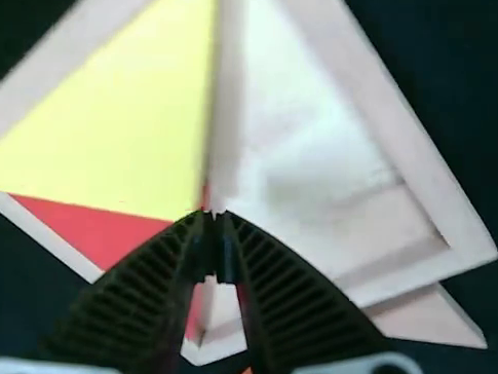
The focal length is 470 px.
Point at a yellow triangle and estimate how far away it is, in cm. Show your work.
Pixel: (114, 141)
Edge pixels: (84, 65), (200, 195)
Apparent span = sqrt((200 - 84)^2 + (195 - 65)^2) = 174 px
Actual span: about 4.6 cm
Distance from the camera = focal length * actual span / apparent span = 470 * 4.6 / 174 = 12.4 cm
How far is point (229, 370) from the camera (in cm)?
19.3
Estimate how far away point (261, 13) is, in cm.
10.7
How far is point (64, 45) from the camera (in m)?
0.11
